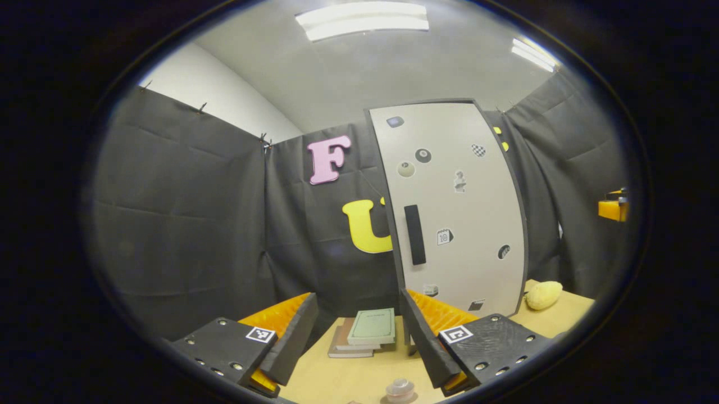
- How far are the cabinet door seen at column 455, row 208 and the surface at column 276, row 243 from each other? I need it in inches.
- Taking depth into account, the cabinet door seen at column 455, row 208 and the surface at column 276, row 243 are 38.8 inches apart.
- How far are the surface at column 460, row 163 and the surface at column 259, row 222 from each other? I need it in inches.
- Taking depth into account, the surface at column 460, row 163 and the surface at column 259, row 222 are 44.4 inches apart.
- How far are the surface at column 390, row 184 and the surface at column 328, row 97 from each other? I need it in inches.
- Taking depth into account, the surface at column 390, row 184 and the surface at column 328, row 97 are 91.0 inches apart.
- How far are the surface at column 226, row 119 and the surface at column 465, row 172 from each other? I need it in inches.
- Taking depth into account, the surface at column 226, row 119 and the surface at column 465, row 172 are 71.8 inches apart.
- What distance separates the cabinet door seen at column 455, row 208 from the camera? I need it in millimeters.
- From the lens, the cabinet door seen at column 455, row 208 is about 441 millimeters away.
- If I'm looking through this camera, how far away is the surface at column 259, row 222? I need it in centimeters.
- Relative to the camera, the surface at column 259, row 222 sits at a depth of 102.6 centimeters.
